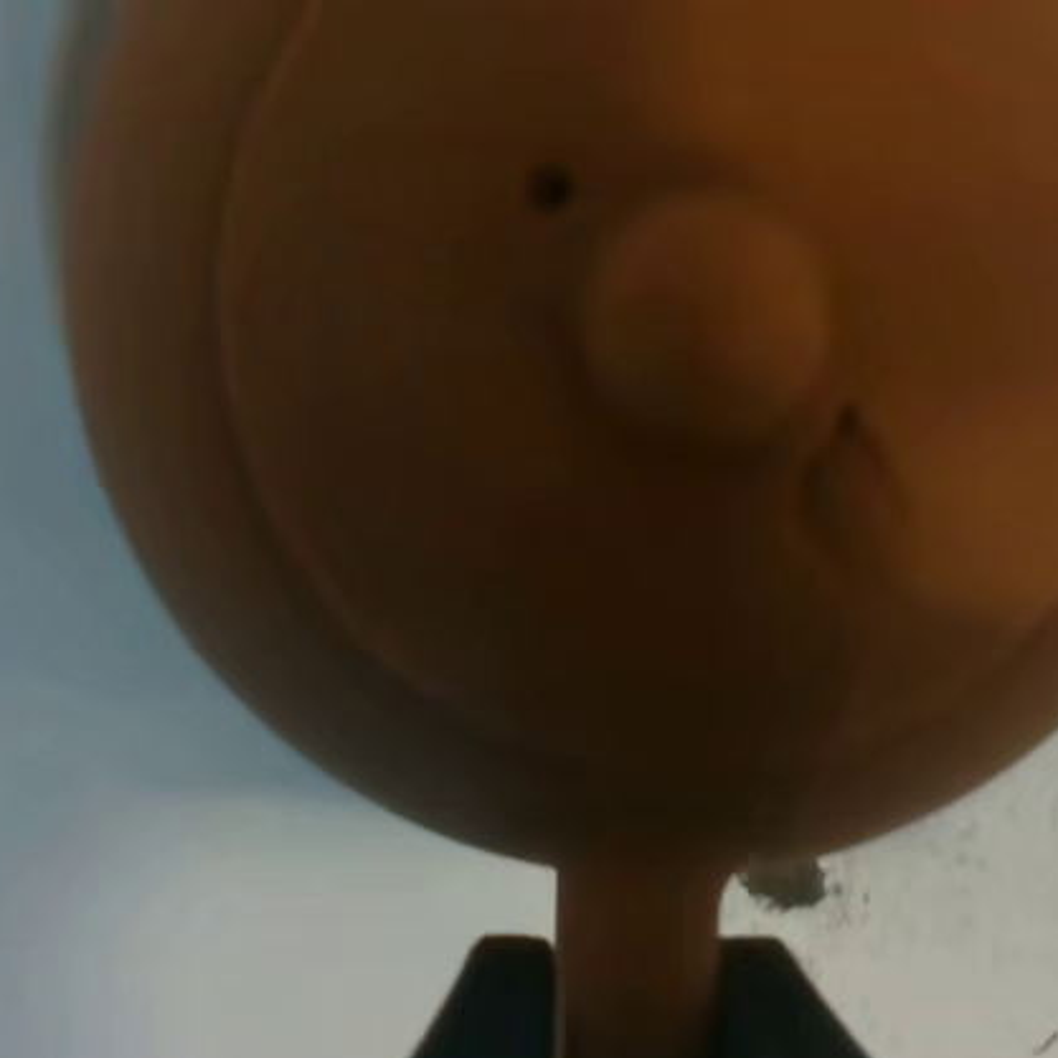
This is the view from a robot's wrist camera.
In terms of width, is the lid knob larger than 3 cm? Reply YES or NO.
NO.

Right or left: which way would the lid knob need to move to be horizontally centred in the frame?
left

